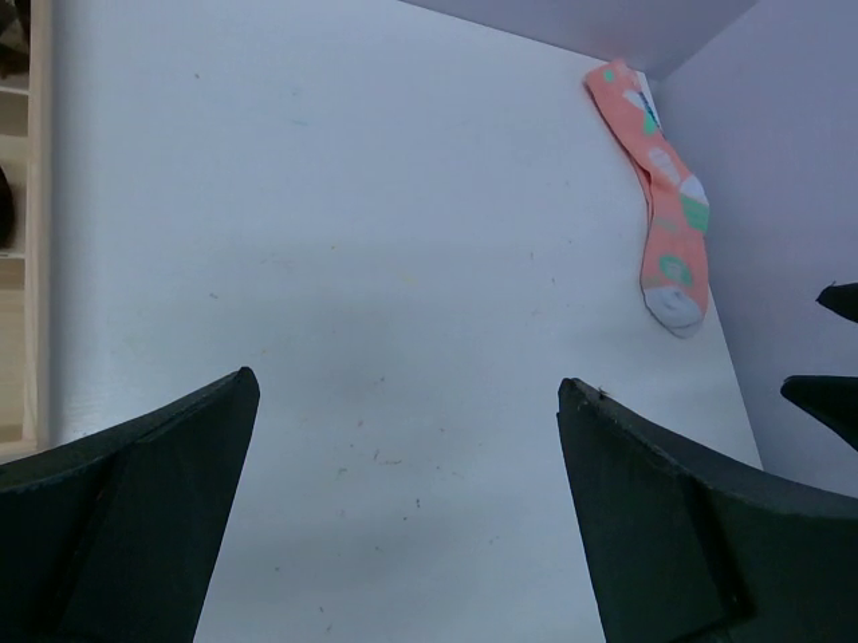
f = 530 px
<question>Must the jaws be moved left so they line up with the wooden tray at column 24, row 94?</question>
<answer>Yes</answer>
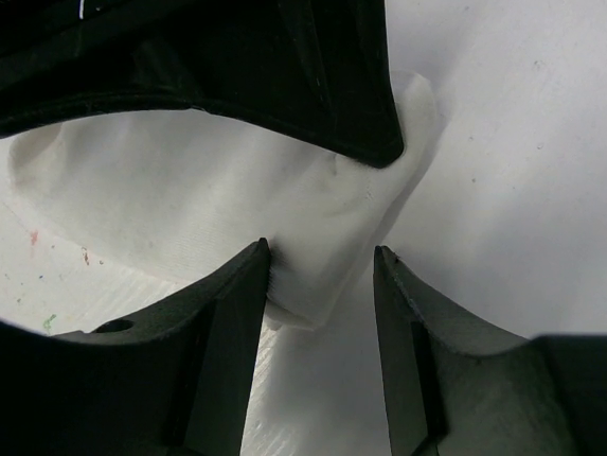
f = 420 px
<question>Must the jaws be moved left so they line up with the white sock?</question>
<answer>Yes</answer>
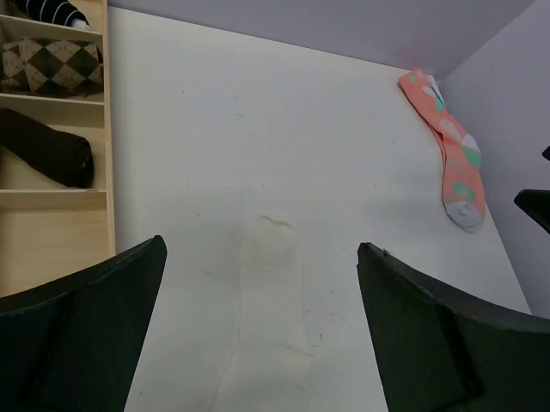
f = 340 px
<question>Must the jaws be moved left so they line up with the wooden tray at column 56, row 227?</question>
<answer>Yes</answer>
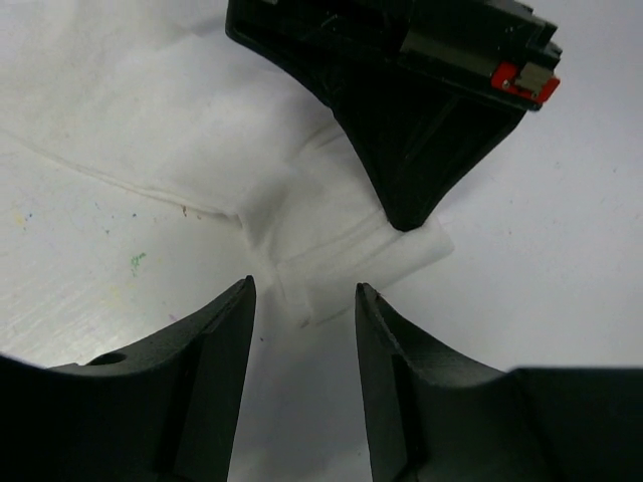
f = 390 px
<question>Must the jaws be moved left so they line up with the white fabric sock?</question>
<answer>Yes</answer>
